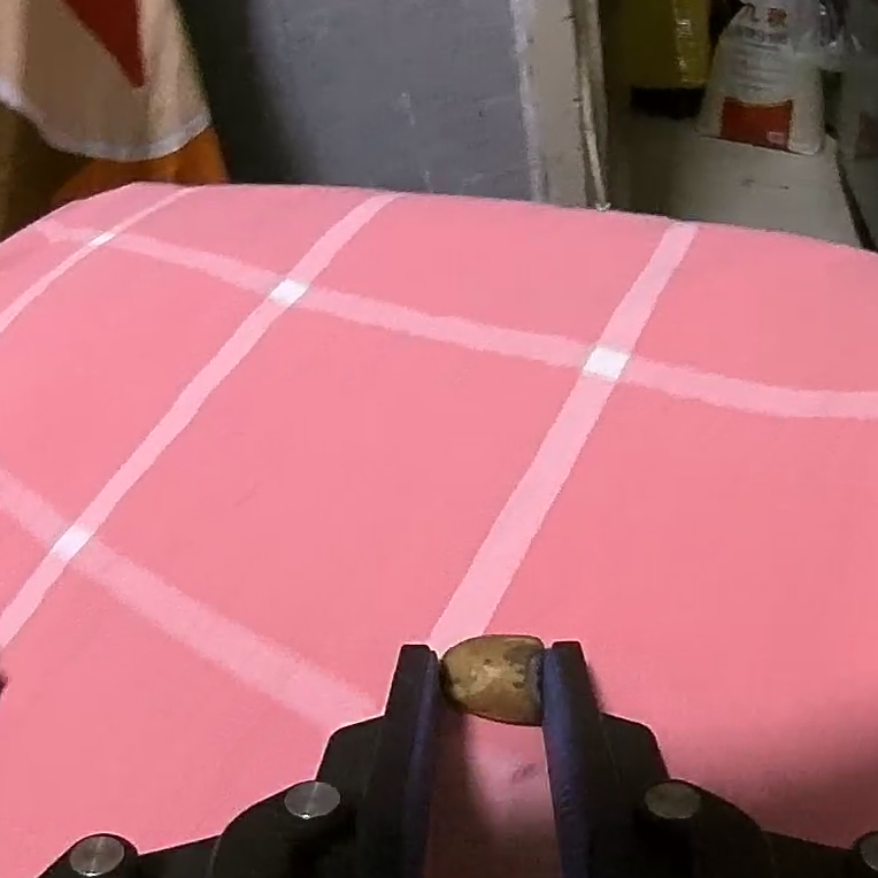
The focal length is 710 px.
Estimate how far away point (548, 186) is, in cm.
56.8
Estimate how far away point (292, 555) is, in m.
0.153
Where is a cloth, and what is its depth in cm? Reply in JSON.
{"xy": [201, 449], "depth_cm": 18.0}
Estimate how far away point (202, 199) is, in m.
0.264
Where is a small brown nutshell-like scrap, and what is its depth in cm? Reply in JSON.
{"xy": [488, 678], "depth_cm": 11.5}
